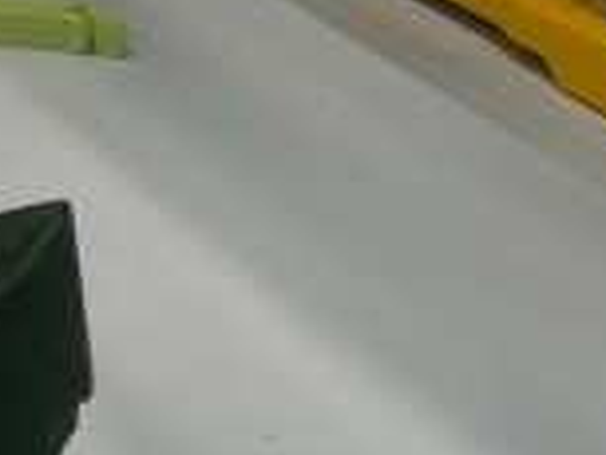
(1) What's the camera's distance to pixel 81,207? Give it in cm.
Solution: 21.9 cm
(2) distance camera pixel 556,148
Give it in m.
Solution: 0.259 m
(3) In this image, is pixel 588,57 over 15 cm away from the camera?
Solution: Yep
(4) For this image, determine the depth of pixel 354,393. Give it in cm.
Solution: 18.3 cm
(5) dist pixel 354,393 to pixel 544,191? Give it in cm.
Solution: 9.5 cm
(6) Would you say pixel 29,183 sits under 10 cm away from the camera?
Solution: Nope
